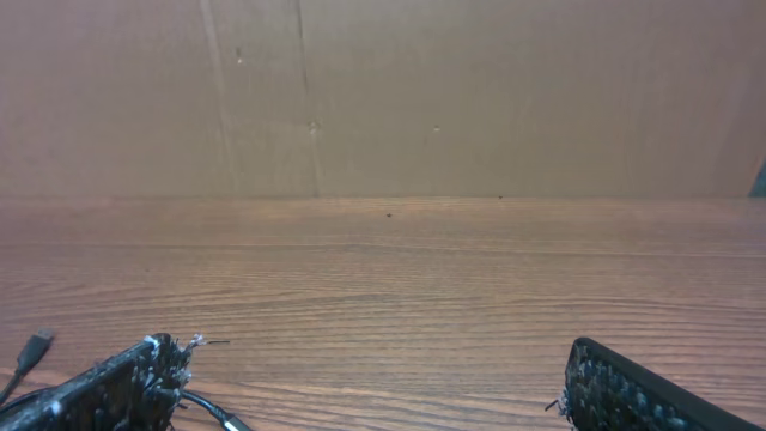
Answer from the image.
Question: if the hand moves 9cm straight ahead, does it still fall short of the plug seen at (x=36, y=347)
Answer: yes

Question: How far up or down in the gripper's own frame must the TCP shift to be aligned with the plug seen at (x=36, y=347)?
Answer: down by 19.0cm

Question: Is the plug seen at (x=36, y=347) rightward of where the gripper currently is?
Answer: no

